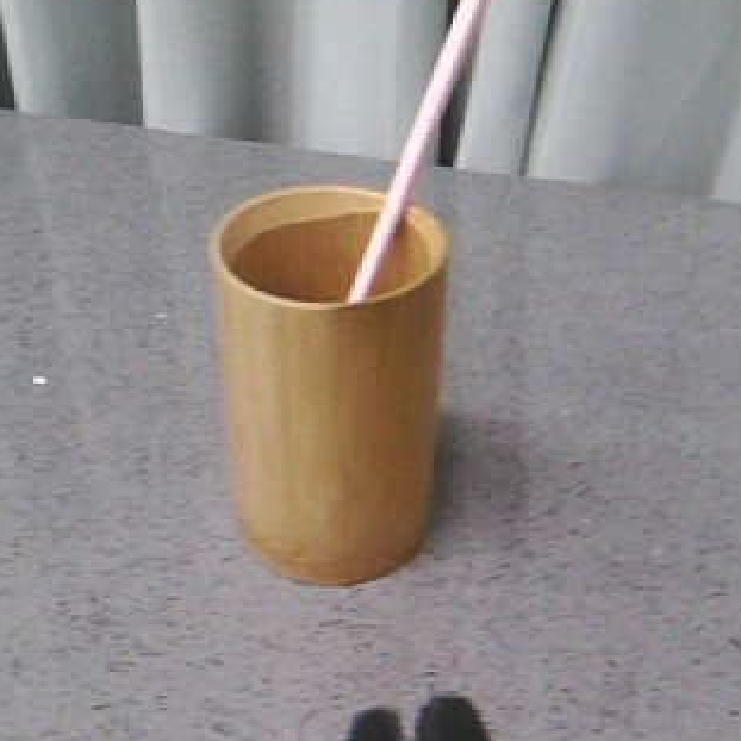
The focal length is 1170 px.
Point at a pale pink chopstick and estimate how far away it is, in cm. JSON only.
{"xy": [470, 5], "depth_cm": 39.7}
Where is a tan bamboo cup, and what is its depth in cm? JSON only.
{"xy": [332, 380], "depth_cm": 38.0}
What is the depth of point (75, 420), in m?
0.521
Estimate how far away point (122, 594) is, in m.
0.444
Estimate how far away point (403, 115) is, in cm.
70.7
